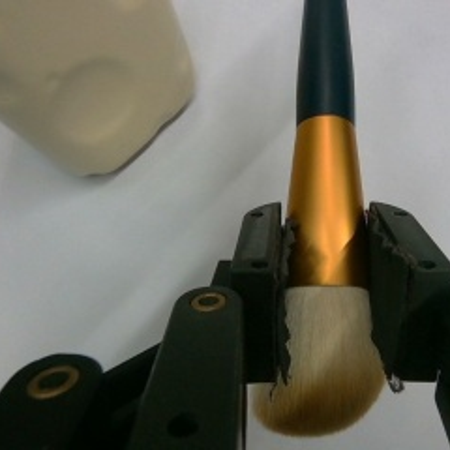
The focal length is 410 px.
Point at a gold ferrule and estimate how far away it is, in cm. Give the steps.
Location: (327, 201)
Endpoints: (289, 202), (362, 200)
Size in the image = √((362 - 289)² + (202 - 200)²) = 73 px
Real size ≈ 1.9 cm
Depth = focal length · real size / size in the image = 410 · 1.9 / 73 = 10.7 cm
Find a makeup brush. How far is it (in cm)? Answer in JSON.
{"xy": [315, 402], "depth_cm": 8.2}
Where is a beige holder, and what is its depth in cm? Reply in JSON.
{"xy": [72, 66], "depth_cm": 13.8}
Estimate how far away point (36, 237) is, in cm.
19.1
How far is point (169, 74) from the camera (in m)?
0.178
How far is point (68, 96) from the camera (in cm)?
14.4
